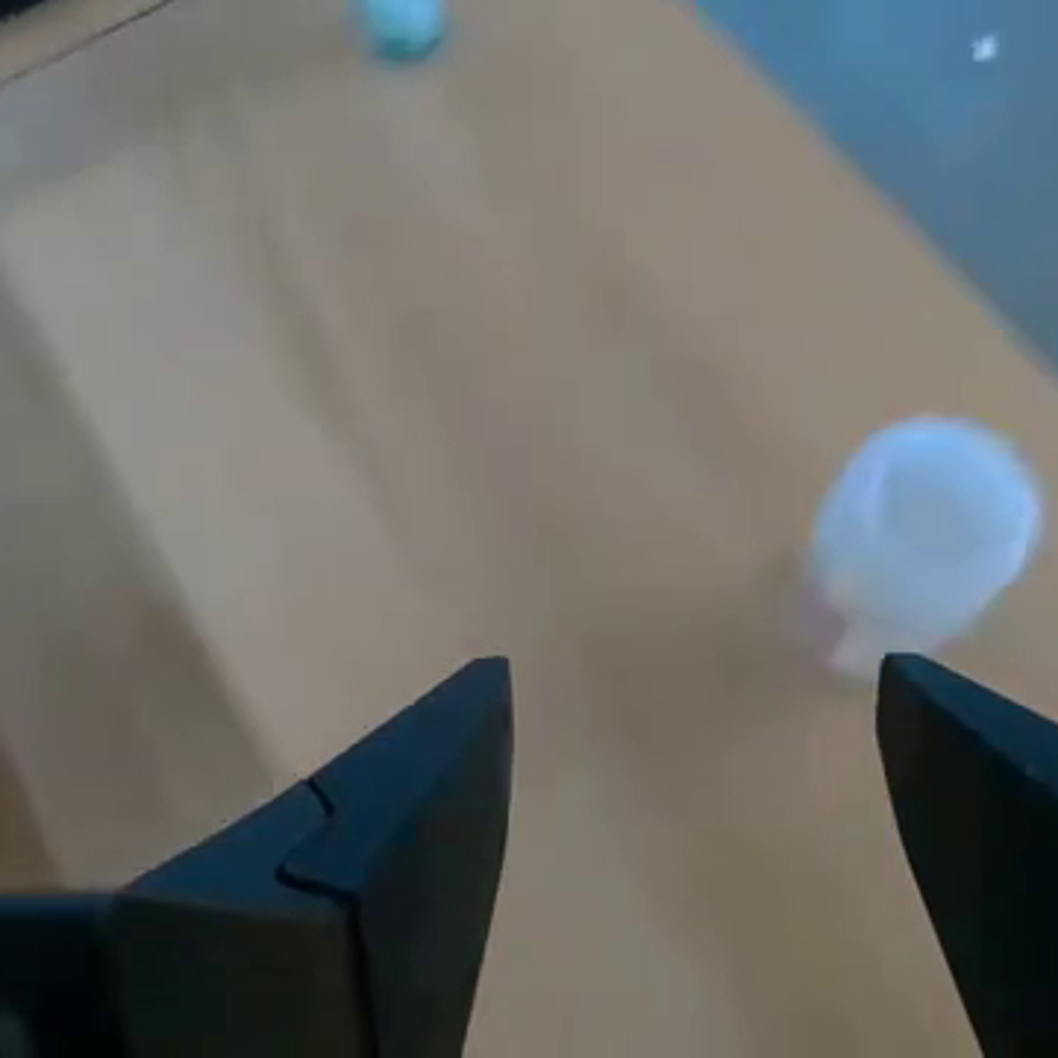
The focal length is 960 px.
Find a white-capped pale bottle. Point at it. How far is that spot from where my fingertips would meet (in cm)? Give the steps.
Where the fingertips would meet: pixel (716, 694), depth ~ 10.9 cm
White-capped pale bottle: pixel (924, 536), depth ~ 15.2 cm
Ahead = object depth - fingertip depth = 15.2 - 10.9 = 4.3 cm
Right of the fingertips ~ 3.7 cm
Down from the fingertips ~ -1.8 cm
Straight-line distance = sqrt(ahead**2 + right**2 + down**2) = sqrt(4.3**2 + 3.7**2 + (-1.8)**2) = 6.0 cm
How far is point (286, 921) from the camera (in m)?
0.050
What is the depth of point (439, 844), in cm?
7.5
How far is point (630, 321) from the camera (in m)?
0.233
